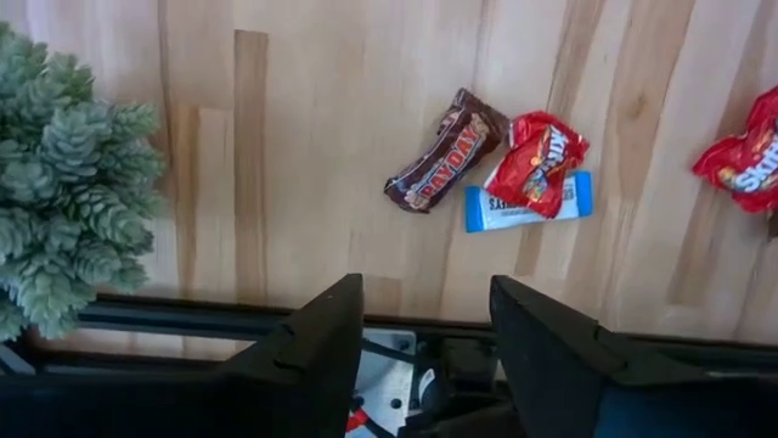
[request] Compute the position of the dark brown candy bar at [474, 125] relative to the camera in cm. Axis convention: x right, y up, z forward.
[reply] (5.5, 6.4, 26.2)
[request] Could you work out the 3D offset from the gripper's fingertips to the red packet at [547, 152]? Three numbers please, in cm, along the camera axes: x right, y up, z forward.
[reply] (9.3, 6.6, 15.2)
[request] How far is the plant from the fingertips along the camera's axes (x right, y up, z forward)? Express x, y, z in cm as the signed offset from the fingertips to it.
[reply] (-15.3, 4.5, 7.0)
